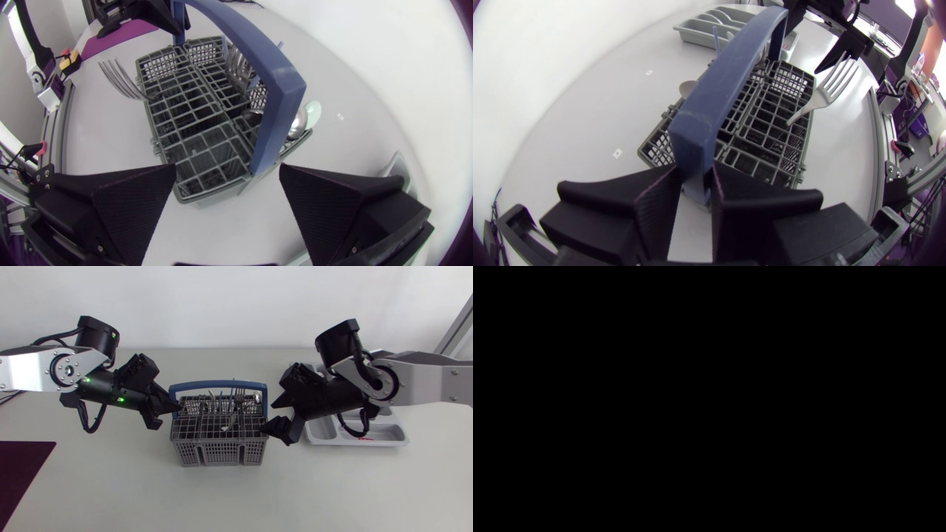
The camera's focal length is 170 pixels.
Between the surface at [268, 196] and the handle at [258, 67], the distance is 0.217 meters.
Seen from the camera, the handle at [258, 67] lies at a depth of 0.077 meters.
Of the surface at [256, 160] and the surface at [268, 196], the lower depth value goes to the surface at [256, 160].
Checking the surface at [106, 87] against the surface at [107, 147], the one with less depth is the surface at [107, 147].
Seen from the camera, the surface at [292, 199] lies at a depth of 0.083 meters.
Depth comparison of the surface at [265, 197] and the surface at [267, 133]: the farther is the surface at [265, 197].
